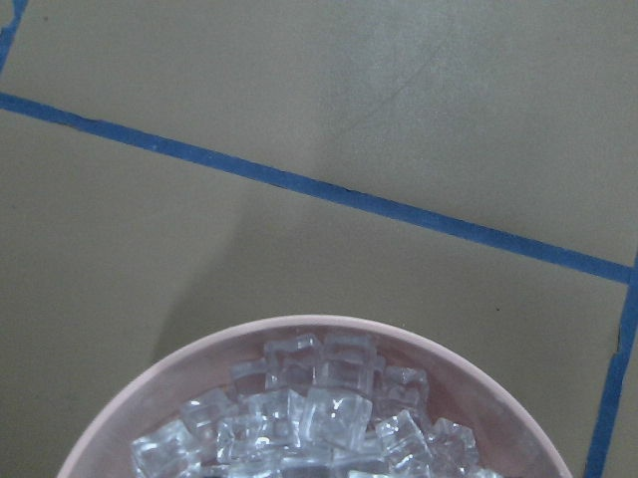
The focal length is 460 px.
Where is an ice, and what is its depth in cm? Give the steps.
Location: (335, 417)
Edges: (303, 413), (366, 423)
Apparent span = √((366 - 303)² + (423 - 413)²) = 64 px
True span ≈ 2.7 cm
Depth = focal length × true span / apparent span = 460 × 2.7 / 64 = 19.4 cm
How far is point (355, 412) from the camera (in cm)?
19.7
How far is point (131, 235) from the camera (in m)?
0.272
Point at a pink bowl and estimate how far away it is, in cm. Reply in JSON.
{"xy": [514, 447], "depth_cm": 17.9}
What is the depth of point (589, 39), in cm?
27.3
